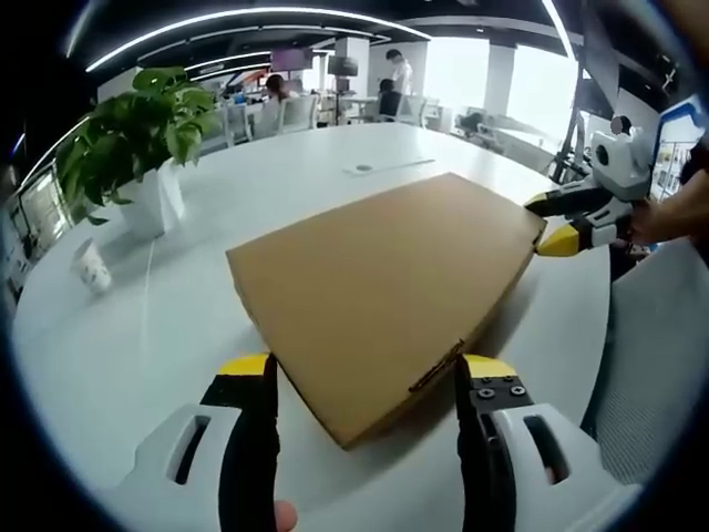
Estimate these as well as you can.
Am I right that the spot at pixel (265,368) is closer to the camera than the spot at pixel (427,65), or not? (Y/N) Y
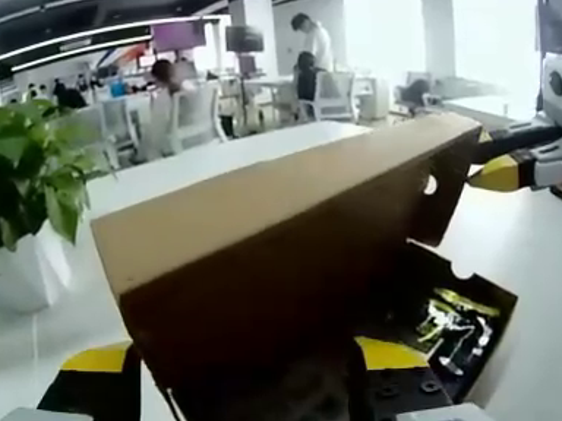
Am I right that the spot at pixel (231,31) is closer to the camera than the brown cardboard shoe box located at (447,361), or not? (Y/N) N
